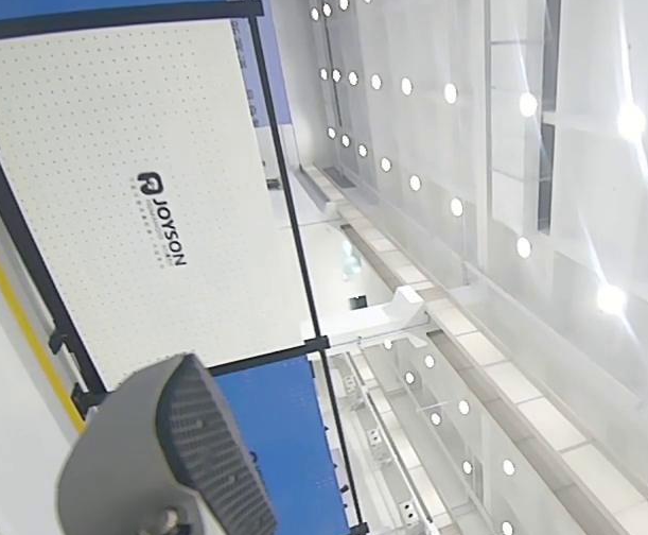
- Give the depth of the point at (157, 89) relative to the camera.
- about 2.26 meters
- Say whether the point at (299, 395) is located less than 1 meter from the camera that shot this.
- no
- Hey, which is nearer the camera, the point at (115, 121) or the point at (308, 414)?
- the point at (115, 121)
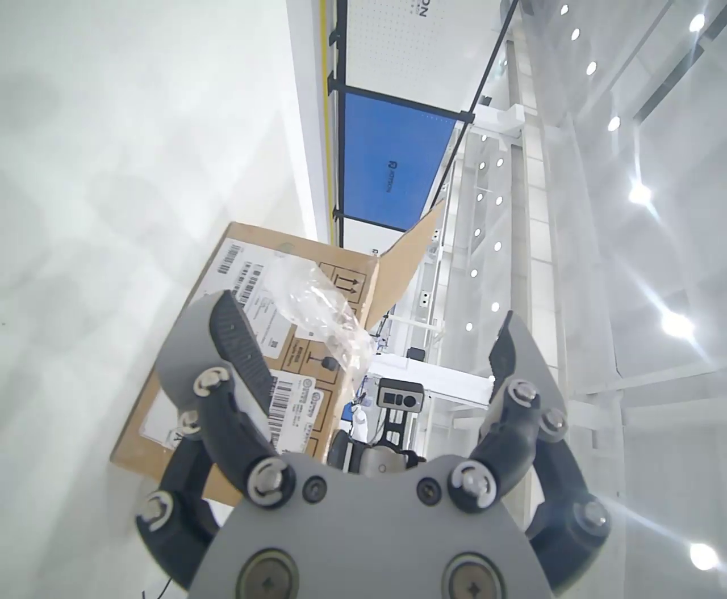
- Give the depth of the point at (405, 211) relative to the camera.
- about 2.99 meters
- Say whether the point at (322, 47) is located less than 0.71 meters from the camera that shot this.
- no
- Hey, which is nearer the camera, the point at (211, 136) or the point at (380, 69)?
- the point at (211, 136)
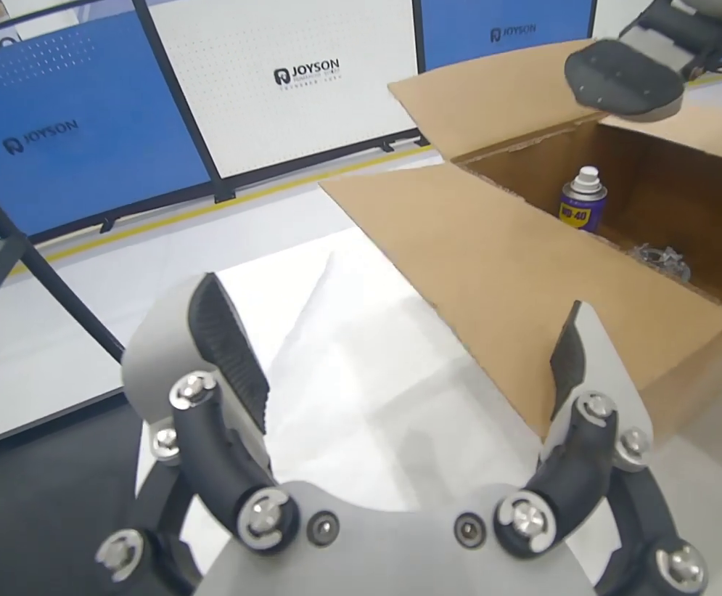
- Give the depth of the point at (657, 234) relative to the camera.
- about 0.37 meters
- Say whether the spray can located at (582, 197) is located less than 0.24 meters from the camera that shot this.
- no
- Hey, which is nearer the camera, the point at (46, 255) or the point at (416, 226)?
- the point at (416, 226)
